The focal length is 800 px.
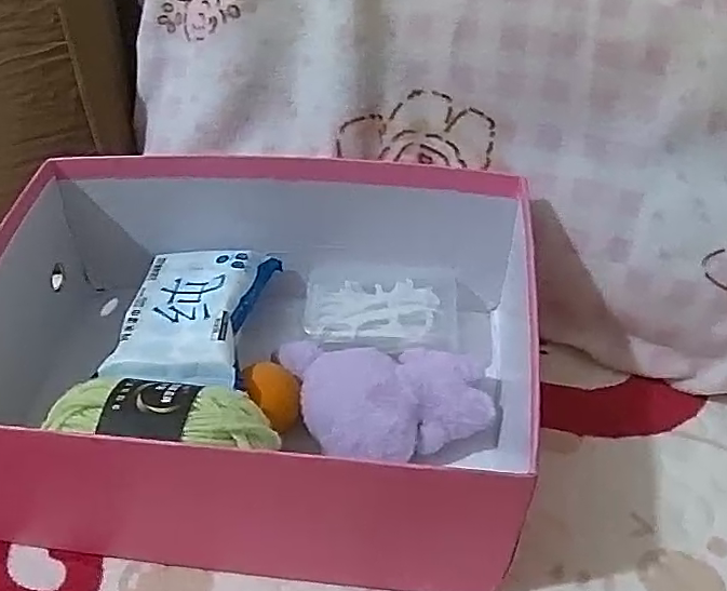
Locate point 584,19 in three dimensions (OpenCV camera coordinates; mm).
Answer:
(122, -159, 423)

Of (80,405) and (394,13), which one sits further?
(394,13)

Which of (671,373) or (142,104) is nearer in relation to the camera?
(671,373)

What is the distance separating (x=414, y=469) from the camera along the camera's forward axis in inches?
12.03

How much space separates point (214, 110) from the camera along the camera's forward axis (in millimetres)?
492

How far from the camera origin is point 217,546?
1.207 ft

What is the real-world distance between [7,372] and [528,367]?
287mm

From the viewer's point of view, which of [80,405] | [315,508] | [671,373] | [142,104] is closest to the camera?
[315,508]

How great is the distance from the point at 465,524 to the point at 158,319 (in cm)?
21.6

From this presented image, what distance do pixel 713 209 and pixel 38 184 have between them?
0.392m

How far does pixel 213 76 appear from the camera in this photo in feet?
1.586

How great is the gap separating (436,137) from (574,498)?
221 millimetres

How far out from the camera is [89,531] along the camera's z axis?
0.371 meters

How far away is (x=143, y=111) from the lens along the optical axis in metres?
0.540

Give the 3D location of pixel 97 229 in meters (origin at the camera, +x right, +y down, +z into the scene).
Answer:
(-0.169, -0.047, 0.503)

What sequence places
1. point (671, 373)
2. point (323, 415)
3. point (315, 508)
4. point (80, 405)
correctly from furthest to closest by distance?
point (671, 373) > point (323, 415) > point (80, 405) > point (315, 508)

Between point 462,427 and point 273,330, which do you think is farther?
point 273,330

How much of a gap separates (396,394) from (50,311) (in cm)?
22.8

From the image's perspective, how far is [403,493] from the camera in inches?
12.47

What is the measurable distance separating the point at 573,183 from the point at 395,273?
4.90 inches

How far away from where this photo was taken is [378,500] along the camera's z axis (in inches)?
12.67

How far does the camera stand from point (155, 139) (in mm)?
529

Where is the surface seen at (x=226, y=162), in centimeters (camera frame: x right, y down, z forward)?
(-7.8, -7.9, 46.2)
